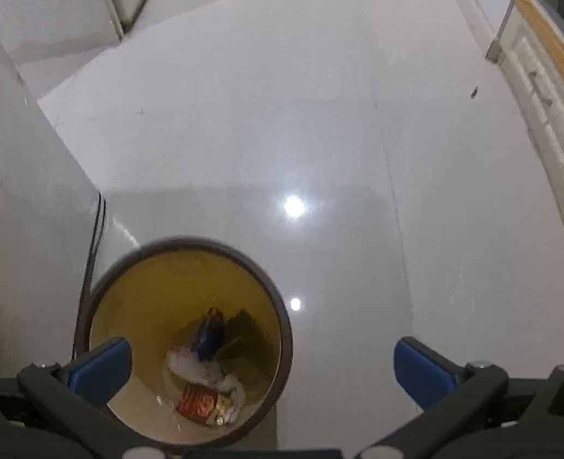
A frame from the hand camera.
Pixel [46, 31] is how far from the camera? Round it. Tell me briefly.
Its depth is about 96 centimetres.
how far away is pixel [52, 76] from the camera in this shot
Round it. Tell me briefly.
101 centimetres, roughly.
Which is nearer in depth, pixel [69, 334] or pixel [511, 146]? Tell me briefly.
Pixel [69, 334] sits closer.
For this photo, is pixel [482, 369] or pixel [280, 148] closer to the camera? Tell me briefly.
Looks like pixel [482, 369].
How much is the distance from pixel [52, 76] to pixel [482, 369]? Round it. Tell me briefly.
Around 127 centimetres, point to point.
depth from camera for pixel [199, 189]
Round it. Tell me briefly.
It's roughly 82 centimetres from the lens.
Calculate the distance from pixel [199, 189] to pixel [46, 31]. Round it. Tell me briefly.
Roughly 75 centimetres.
